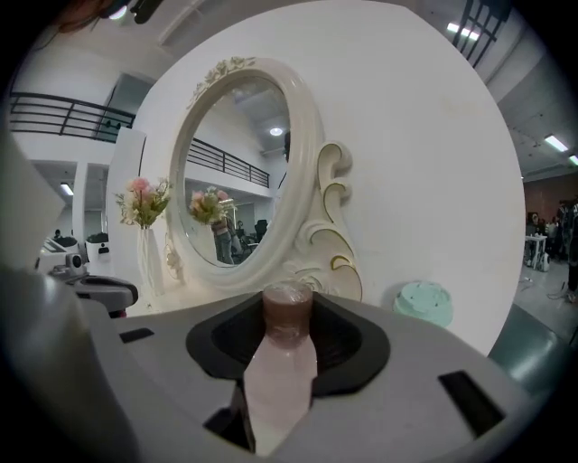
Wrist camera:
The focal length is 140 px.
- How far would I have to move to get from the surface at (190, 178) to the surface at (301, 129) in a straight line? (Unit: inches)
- approx. 17.9 in
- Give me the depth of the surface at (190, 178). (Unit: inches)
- approx. 16.9 in
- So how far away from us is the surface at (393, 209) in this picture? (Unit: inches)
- approx. 7.3 in
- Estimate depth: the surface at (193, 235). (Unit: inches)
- approx. 16.1 in
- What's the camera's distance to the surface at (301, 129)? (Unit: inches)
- approx. 7.7 in
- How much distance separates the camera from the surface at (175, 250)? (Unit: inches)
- approx. 15.3 in
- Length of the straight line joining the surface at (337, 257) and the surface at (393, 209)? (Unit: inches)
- approx. 4.7 in
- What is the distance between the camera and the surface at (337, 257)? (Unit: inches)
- approx. 8.0 in
